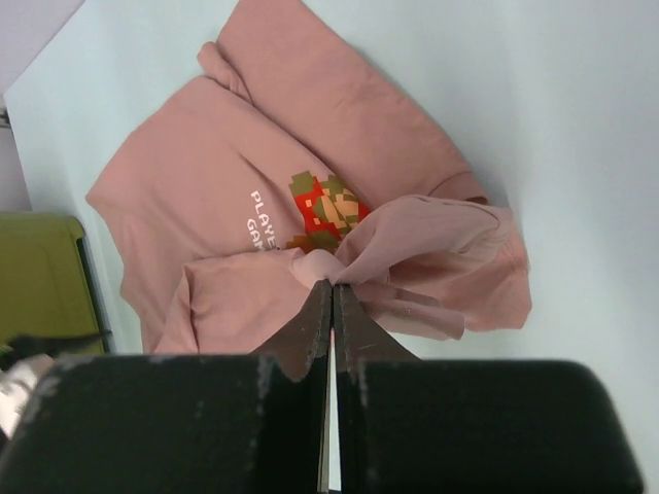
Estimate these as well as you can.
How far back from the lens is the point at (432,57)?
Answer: The photo places the point at (432,57) at a depth of 0.342 metres.
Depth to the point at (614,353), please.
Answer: The photo places the point at (614,353) at a depth of 0.297 metres.
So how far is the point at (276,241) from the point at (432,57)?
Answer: The estimated distance from the point at (432,57) to the point at (276,241) is 0.241 metres.
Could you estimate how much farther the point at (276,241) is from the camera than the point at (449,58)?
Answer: The depth of the point at (276,241) minus the depth of the point at (449,58) comes out to 0.112 metres.
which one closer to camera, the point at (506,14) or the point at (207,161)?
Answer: When the point at (506,14) and the point at (207,161) are compared by distance to the camera, the closer is the point at (506,14).
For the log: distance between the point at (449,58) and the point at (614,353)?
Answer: The distance separating the point at (449,58) and the point at (614,353) is roughly 0.269 metres.
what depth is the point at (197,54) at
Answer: The estimated depth of the point at (197,54) from the camera is 0.492 metres.
